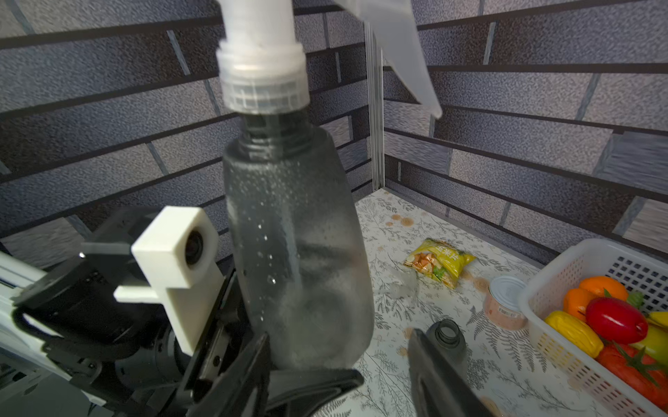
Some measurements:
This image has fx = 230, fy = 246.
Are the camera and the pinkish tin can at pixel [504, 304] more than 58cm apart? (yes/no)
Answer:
no
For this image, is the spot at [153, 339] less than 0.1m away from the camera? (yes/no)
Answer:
no
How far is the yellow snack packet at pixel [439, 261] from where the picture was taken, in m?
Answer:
0.547m
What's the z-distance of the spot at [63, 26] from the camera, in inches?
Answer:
14.7in
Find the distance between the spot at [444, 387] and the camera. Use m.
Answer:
0.070m
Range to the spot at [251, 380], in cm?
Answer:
8.2cm
